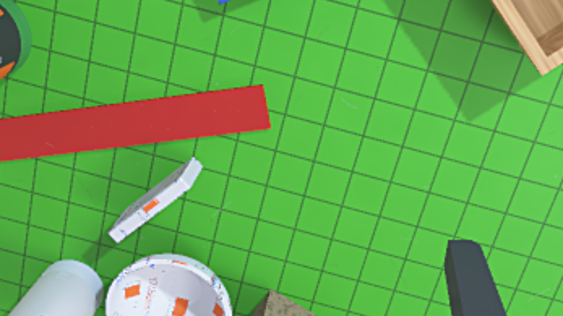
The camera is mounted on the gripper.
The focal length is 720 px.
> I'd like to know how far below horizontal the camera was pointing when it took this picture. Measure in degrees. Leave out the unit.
67
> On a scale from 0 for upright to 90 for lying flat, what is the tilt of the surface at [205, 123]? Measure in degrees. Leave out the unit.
90
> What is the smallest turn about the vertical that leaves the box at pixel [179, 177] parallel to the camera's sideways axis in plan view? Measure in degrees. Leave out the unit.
40
